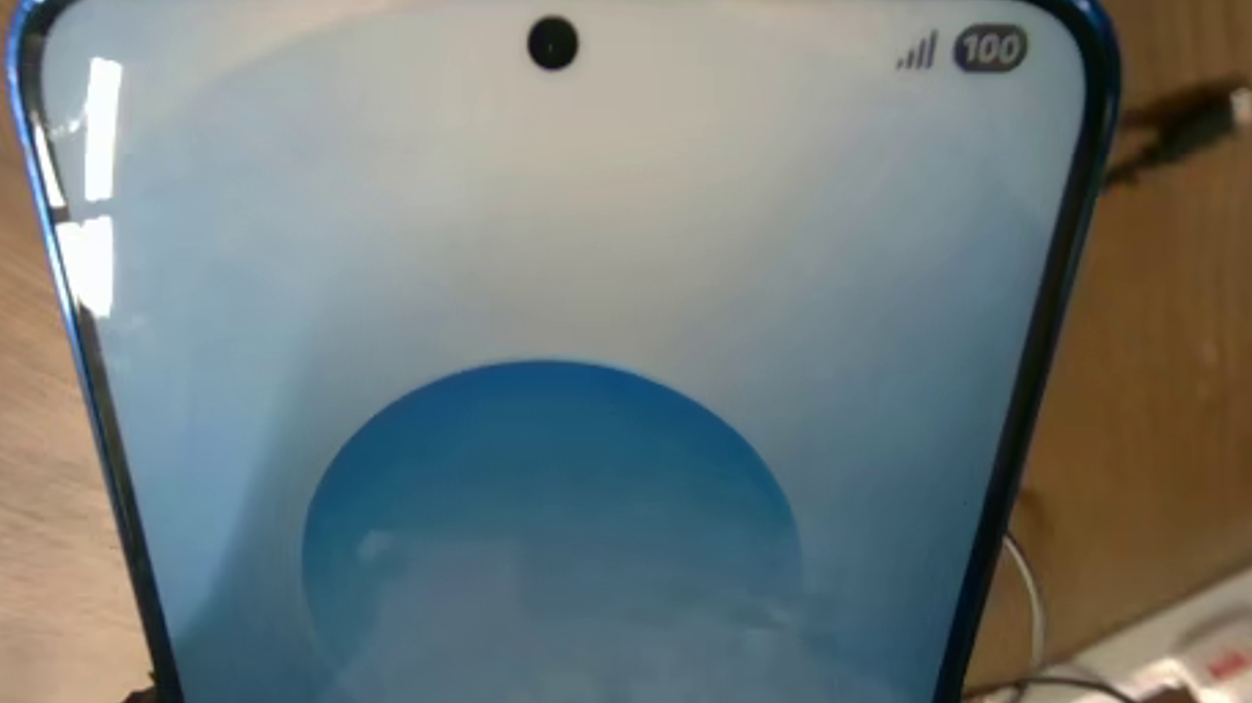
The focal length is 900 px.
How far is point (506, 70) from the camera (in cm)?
6.3
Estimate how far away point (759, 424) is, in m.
0.07
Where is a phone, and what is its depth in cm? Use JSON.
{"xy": [561, 248], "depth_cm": 6.8}
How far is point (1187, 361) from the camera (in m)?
0.33
